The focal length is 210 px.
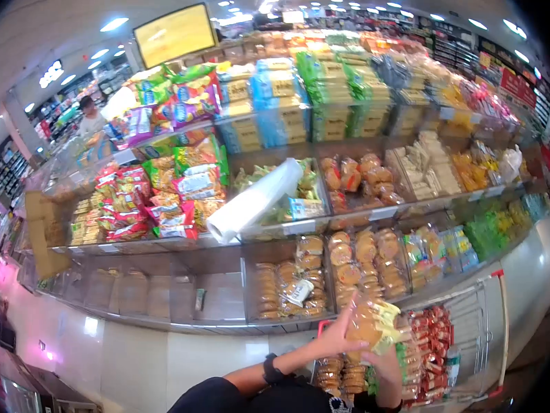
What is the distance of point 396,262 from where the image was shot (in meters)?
0.712

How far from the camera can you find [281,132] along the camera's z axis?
2.234 feet

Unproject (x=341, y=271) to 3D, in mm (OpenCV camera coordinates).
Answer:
(237, 226, 694)

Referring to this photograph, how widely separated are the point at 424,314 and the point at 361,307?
2.056ft

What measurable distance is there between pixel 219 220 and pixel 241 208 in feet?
0.219

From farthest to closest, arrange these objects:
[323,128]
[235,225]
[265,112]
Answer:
[323,128] > [265,112] > [235,225]

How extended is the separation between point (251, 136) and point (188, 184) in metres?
0.261

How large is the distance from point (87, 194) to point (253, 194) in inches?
36.48

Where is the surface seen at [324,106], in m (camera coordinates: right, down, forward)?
(0.156, -0.307, 0.590)

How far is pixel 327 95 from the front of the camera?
0.564 meters

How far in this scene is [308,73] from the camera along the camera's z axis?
0.590m

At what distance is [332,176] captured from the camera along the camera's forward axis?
758mm

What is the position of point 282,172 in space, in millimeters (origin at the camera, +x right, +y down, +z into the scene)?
(24, -101, 628)

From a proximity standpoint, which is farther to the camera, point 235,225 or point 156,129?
point 156,129

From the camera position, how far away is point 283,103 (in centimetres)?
59.1

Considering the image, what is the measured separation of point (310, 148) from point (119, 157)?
0.749 m

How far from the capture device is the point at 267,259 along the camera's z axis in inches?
34.24

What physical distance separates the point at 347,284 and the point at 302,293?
0.169m

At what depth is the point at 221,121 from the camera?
59.8cm

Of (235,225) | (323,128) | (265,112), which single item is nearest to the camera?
(235,225)

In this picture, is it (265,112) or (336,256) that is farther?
(336,256)

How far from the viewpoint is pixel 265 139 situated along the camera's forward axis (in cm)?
70.8
